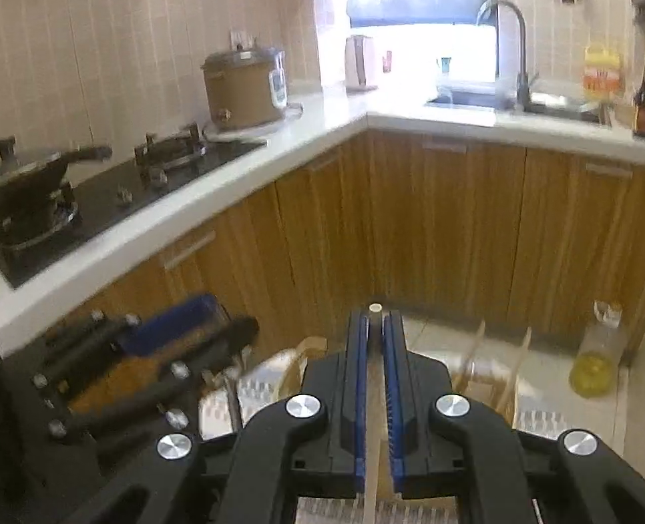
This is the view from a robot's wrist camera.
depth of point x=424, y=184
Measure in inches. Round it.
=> Estimated at 50 in.
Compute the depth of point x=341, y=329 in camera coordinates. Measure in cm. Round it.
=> Roughly 146 cm.
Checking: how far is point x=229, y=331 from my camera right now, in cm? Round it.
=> Point x=229, y=331 sits about 19 cm away.
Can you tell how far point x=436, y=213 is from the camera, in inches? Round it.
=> Point x=436, y=213 sits about 51 in away.
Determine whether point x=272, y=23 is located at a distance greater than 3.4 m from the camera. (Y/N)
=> N
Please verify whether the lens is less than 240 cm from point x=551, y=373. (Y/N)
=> Y
